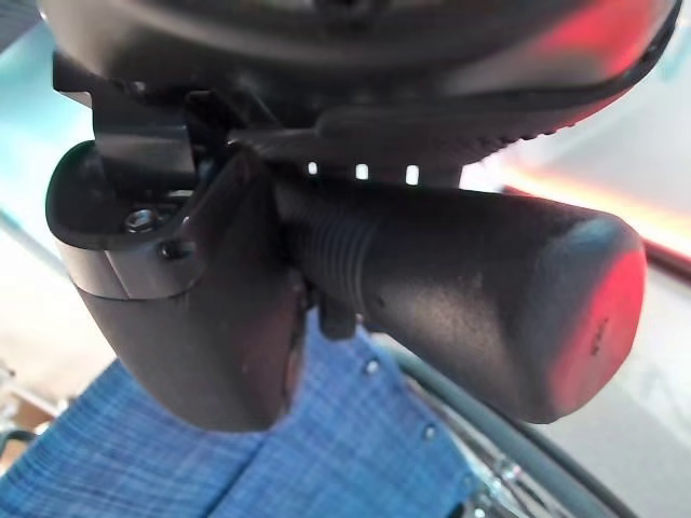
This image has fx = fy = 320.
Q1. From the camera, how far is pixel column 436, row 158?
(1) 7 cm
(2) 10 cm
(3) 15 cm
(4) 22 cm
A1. 1

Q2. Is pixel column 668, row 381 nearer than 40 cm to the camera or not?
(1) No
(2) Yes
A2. 1

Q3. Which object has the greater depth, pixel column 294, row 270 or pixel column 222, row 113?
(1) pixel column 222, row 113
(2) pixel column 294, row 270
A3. 2

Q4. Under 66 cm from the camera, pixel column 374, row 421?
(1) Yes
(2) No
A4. 1

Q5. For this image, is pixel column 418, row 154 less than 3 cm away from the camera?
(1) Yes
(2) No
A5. 2

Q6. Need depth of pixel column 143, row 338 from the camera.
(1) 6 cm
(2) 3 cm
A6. 1

